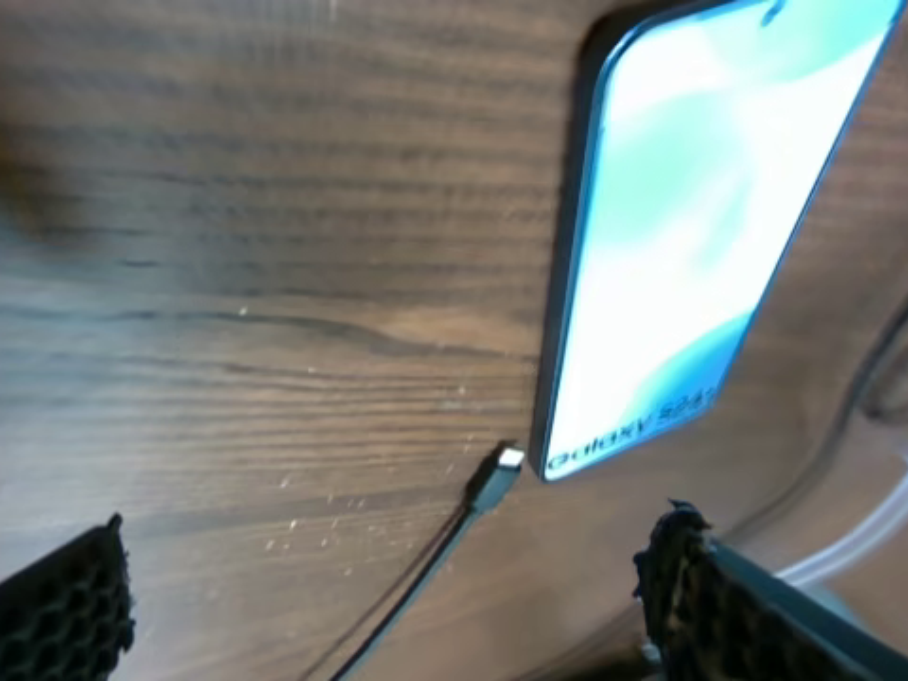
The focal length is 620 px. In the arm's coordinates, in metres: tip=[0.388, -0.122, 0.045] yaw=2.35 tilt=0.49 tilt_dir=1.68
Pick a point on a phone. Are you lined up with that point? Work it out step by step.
Phone: at (719, 84)
Spot straight below the gripper: (268, 336)
Error right in the image ≈ 0.096 m
Error up in the image ≈ 0.044 m
Image right, in the arm's axes = (cos(yaw), sin(yaw)) = (cos(2.35), sin(2.35)) = (-0.703, 0.711)
Image up, in the arm's axes = (-sin(yaw), cos(yaw)) = (-0.711, -0.703)
Move = error right * image right + error up * image up = 0.096 * (-0.703, 0.711) + 0.044 * (-0.711, -0.703) = (-0.099, 0.037) m
Goal = tip + move = (0.388, -0.122) + (-0.099, 0.037) = (0.289, -0.085) m
Distance to move = sqrt((-0.099)^2 + 0.037^2) = 0.106 m
Lined up (within 0.02 m)? 0.106 >= 0.02, so no
